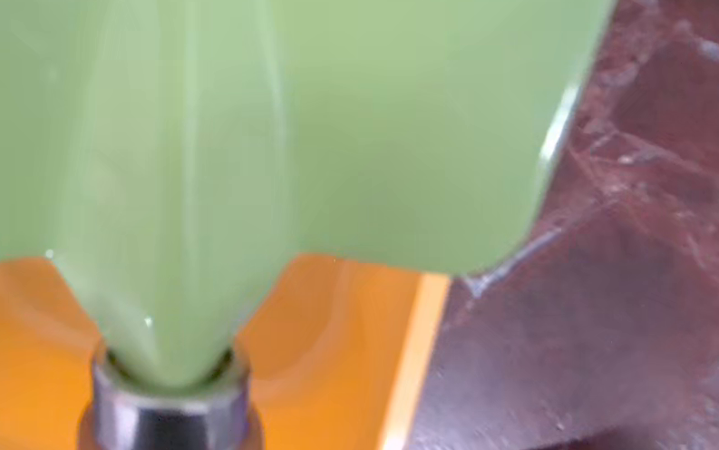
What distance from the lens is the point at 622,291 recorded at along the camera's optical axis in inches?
8.74

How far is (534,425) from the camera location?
233mm

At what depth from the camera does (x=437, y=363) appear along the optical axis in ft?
0.747

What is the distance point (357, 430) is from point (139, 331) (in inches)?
4.90

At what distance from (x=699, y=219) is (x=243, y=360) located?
180 mm

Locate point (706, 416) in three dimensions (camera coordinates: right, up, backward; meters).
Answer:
(0.098, -0.052, -0.232)

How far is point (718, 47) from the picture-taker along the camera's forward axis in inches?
8.07

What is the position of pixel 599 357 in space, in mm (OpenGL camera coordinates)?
(69, -37, -227)

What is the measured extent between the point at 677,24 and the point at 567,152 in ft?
0.138

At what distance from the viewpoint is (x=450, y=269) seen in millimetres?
77

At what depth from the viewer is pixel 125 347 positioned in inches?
2.52

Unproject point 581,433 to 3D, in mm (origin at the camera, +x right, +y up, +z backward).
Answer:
(65, -61, -233)

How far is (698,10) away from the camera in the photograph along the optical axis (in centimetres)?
20.2

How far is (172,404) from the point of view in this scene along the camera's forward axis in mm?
65

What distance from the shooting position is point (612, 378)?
0.751 ft
